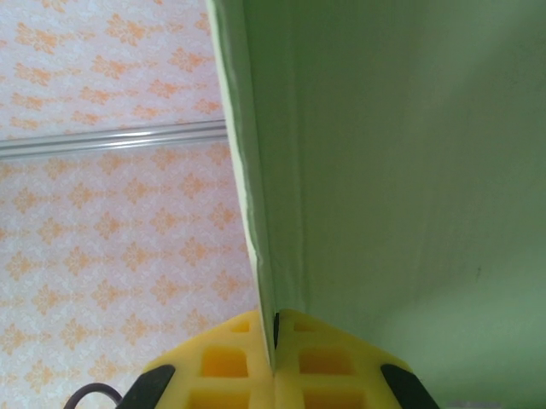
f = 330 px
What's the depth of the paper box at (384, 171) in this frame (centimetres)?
8.8 cm, roughly.
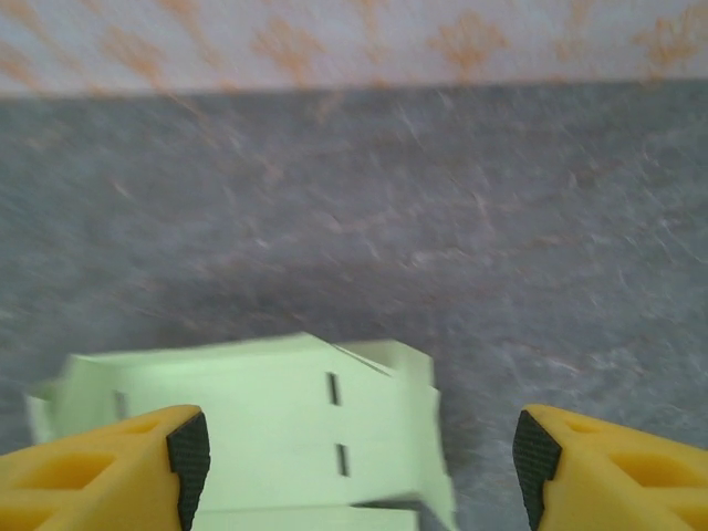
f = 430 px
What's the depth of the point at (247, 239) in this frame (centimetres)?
33.9 cm, roughly.
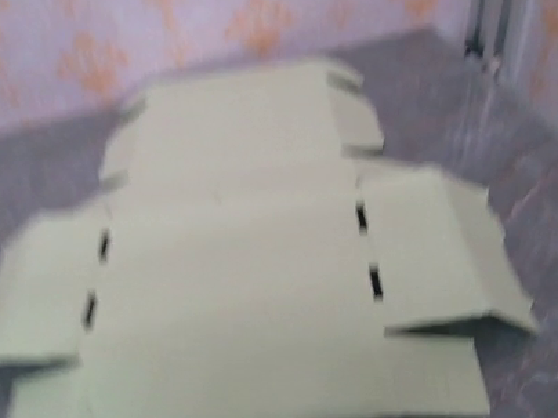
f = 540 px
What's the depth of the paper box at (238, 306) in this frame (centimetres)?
26.5 cm, roughly.
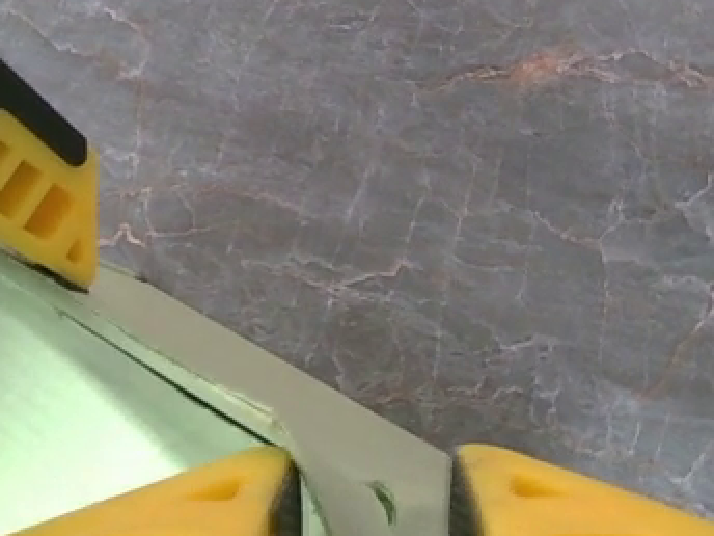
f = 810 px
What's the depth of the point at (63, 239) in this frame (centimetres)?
16.9 cm, roughly.
